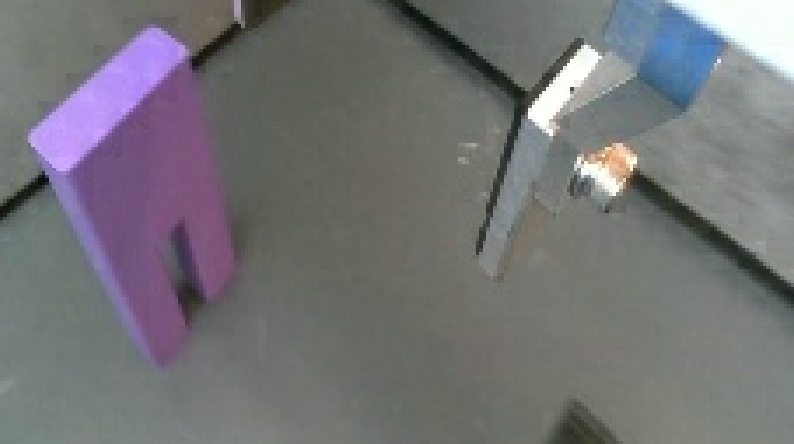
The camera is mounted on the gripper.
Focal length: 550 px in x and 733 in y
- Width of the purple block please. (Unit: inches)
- Around 2.2 in across.
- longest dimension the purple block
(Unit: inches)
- It's about 3.9 in long.
